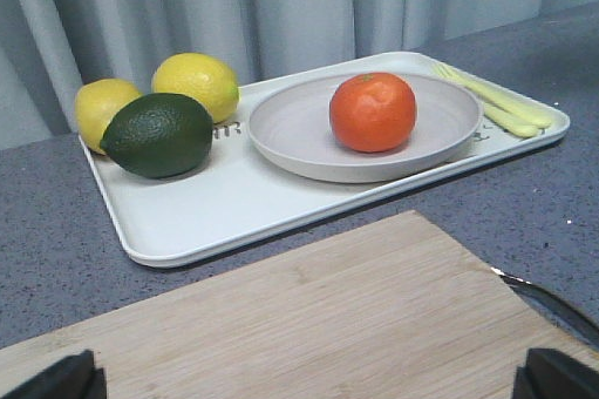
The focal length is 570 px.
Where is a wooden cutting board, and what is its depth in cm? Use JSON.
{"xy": [300, 394], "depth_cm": 26.7}
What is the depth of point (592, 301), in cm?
32.0
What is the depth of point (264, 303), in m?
0.321
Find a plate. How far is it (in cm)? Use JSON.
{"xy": [290, 124], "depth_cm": 54.3}
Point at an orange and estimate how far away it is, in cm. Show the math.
Position in the image: (373, 105)
Edge pixels: (329, 112), (415, 112)
Apparent size = 415 - 329 = 86 px
Physical size ~ 6.7 cm
Depth = focal length * physical size / apparent size = 570 * 6.7 / 86 = 44.4 cm
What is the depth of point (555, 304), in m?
0.316
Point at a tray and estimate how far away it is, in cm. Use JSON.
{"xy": [240, 201], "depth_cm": 43.4}
